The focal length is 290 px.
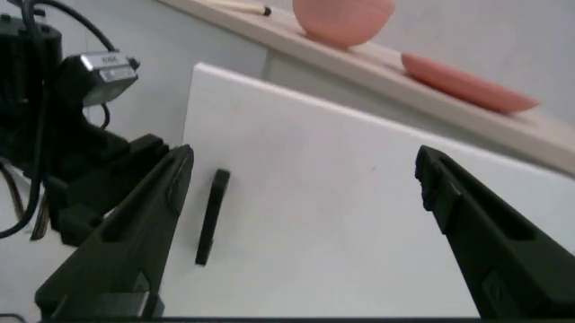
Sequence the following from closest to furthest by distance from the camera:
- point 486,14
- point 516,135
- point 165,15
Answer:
point 516,135 → point 165,15 → point 486,14

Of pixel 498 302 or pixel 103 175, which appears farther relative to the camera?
pixel 103 175

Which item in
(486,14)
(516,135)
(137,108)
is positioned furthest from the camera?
(486,14)

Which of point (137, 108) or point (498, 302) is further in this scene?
point (137, 108)

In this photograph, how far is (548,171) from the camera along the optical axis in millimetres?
270

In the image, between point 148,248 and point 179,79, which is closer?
point 148,248

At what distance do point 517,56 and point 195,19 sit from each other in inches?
30.24

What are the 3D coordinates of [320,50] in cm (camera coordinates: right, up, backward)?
(4.1, 12.7, -33.2)

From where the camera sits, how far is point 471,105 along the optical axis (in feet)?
1.010

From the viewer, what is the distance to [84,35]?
557 mm

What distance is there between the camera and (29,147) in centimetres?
21.3

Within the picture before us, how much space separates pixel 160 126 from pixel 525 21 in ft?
2.821

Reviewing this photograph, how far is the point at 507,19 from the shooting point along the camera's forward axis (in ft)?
2.298

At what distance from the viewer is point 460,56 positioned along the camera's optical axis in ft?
2.512

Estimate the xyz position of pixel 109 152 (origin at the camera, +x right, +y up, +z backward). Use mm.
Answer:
(-138, 8, -229)

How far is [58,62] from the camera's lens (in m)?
0.191

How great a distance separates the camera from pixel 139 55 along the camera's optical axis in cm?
49.4

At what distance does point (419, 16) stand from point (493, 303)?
2.910ft

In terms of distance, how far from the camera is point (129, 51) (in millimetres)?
504

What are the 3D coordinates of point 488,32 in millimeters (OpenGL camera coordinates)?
(514, 327, -724)

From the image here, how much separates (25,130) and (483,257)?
27.5 centimetres

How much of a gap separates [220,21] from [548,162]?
39.3 cm
